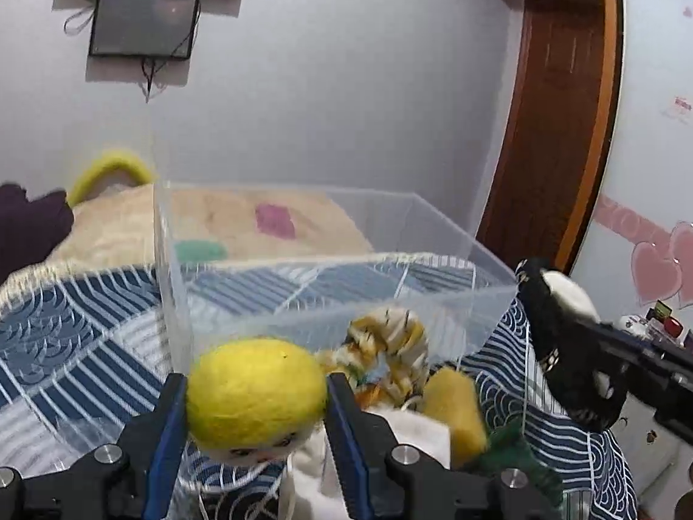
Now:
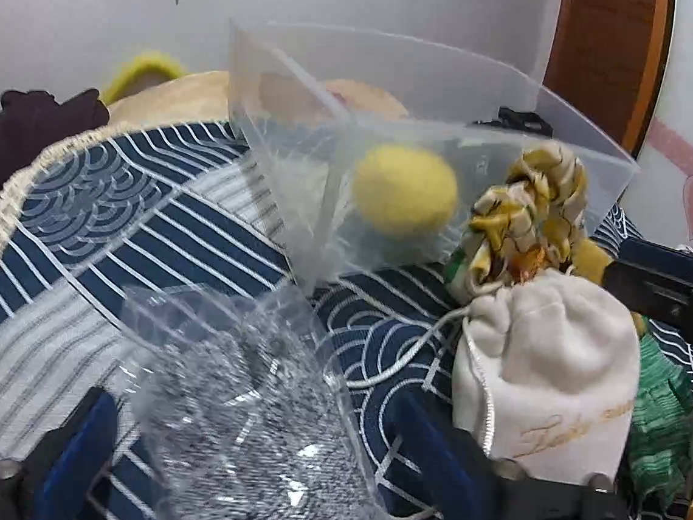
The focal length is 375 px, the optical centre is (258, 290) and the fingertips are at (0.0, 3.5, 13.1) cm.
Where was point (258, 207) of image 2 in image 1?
[162, 352]
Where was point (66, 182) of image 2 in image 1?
[25, 317]
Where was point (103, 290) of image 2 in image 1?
[48, 410]
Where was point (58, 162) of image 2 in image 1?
[19, 298]
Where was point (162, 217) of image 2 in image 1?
[92, 358]
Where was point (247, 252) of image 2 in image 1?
[149, 392]
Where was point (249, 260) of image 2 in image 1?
[150, 397]
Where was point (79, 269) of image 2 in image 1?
[32, 392]
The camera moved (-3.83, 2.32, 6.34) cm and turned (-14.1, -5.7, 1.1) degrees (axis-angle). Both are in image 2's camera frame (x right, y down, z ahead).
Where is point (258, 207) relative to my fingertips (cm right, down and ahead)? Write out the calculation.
Match in image 1: (162, 352)
Lens distortion: small
Without the rotation = (162, 352) rotated by (14.1, 5.7, -1.1) degrees = (202, 260)
Disparity in x = 202 − 258 = -56 px
Pixels from centre = 202 − 258 = -56 px
Depth = (focal length × move right − pixels from centre × move ahead) / disparity = (375 × (-3.83) − (-56) × 6.34) / (-56) = (-1436.25 − (-355.04)) / (-56) = -1081.21 / (-56) = 19.3 cm
Right of the camera = (x − centre x) × depth / focal length = (258 − 258) × 19.3 / 375 = 0.0 cm
Down from the camera = (y − centre y) × depth / focal length = (207 − 290) × 19.3 / 375 = -4.3 cm
Offset = (right, down, depth) − fingertips = (0.0, -4.3, 19.3) − (0.0, 3.5, 13.1) = (0.0, -7.8, 6.2) cm
Is that point where the fingertips would close? no
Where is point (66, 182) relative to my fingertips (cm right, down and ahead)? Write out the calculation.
Match in image 1: (25, 317)
Lens distortion: too large to triangulate
Estimated depth ≈ 18.4 cm
Right of the camera ≈ -10.7 cm
Down from the camera ≈ -6.0 cm
Offset = (right, down, depth) − fingertips = (-10.7, -6.0, 18.4) − (0.0, 3.5, 13.1) = (-10.7, -9.5, 5.3) cm
Is that point where the fingertips would close? no
